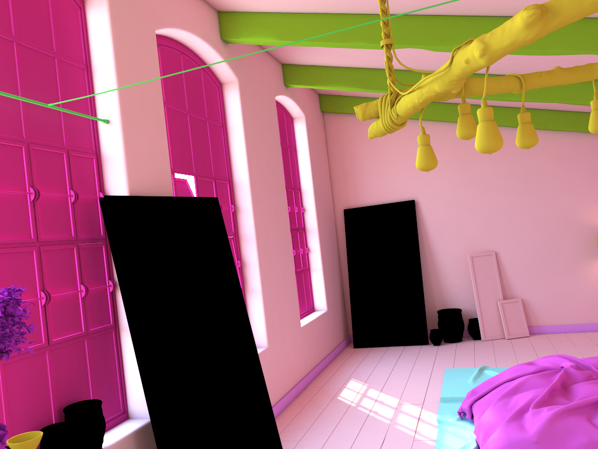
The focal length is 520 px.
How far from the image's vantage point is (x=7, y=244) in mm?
2777

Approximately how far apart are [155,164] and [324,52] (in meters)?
3.09

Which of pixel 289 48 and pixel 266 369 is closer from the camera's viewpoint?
pixel 266 369

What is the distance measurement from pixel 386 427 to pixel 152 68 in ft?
12.0

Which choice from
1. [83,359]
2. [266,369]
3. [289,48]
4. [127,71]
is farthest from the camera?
[289,48]

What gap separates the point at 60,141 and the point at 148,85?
87 centimetres

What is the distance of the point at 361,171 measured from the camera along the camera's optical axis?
845cm

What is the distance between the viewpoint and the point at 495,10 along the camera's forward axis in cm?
423

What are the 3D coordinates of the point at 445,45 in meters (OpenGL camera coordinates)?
(1.27, 1.59, -4.47)

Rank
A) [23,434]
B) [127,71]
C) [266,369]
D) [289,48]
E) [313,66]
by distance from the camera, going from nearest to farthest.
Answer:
[23,434], [127,71], [266,369], [289,48], [313,66]

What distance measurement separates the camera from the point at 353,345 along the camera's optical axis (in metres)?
8.34

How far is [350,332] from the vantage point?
857 cm

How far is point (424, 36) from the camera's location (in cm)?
452

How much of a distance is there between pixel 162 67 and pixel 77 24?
0.99 metres

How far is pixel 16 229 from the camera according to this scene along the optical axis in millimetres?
2847

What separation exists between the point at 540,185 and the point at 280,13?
15.7 ft

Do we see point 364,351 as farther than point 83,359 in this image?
Yes

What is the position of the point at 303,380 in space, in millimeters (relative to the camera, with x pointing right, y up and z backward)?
(52, -1799, -6201)

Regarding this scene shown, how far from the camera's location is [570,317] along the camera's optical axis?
7520mm

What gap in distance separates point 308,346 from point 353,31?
3.79 meters

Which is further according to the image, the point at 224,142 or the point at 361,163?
the point at 361,163

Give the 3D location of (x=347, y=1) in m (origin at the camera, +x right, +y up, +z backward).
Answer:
(0.42, 1.96, -4.45)

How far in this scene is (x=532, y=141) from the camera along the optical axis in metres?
2.45
